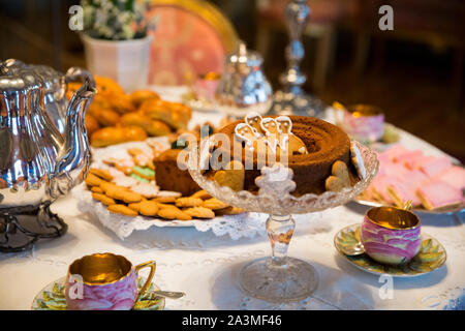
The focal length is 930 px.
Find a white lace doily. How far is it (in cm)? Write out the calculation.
Location: (208, 224)
Edges: (78, 206), (326, 227)
Apparent size = √((326 − 78)² + (227 − 206)²) = 249 px
Physical size ≈ 32.4 cm
Depth = focal length × physical size ÷ apparent size = 930 × 32.4 ÷ 249 = 121.0 cm
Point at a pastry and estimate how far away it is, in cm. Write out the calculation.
Location: (301, 163)
Edges: (217, 148), (349, 154)
Apparent size = √((349 − 217)² + (154 − 148)²) = 132 px
Physical size ≈ 15.4 cm
Depth = focal length × physical size ÷ apparent size = 930 × 15.4 ÷ 132 = 108.5 cm
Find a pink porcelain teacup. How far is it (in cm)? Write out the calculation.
Location: (104, 282)
Edges: (65, 288), (152, 276)
Apparent size = √((152 − 65)² + (288 − 276)²) = 88 px
Physical size ≈ 9.5 cm
Depth = focal length × physical size ÷ apparent size = 930 × 9.5 ÷ 88 = 100.4 cm
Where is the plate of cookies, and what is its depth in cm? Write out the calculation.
Location: (145, 190)
Edges: (87, 178), (244, 211)
Apparent size = √((244 − 87)² + (211 − 178)²) = 160 px
Physical size ≈ 21.7 cm
Depth = focal length × physical size ÷ apparent size = 930 × 21.7 ÷ 160 = 126.1 cm
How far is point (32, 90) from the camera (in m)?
1.145
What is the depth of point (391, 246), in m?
1.123
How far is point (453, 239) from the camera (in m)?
1.237
